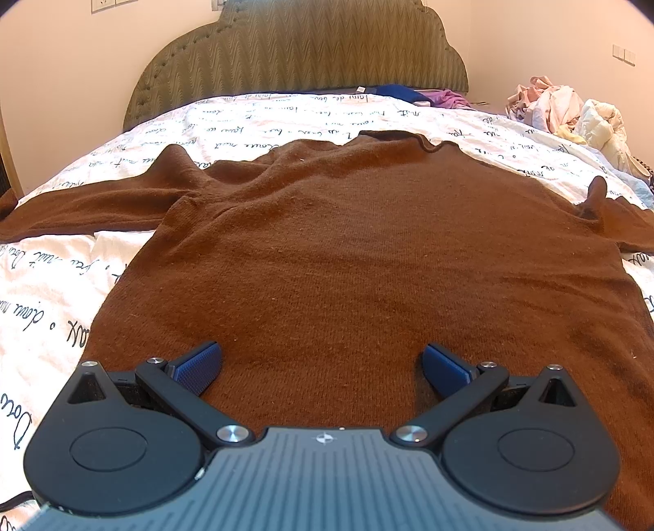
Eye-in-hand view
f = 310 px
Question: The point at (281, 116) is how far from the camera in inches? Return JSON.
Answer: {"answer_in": 16.6}

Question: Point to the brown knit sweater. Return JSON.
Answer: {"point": [360, 253]}

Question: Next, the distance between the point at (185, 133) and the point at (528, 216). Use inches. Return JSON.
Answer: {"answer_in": 17.3}

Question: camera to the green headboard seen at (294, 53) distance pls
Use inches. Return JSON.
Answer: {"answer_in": 35.1}

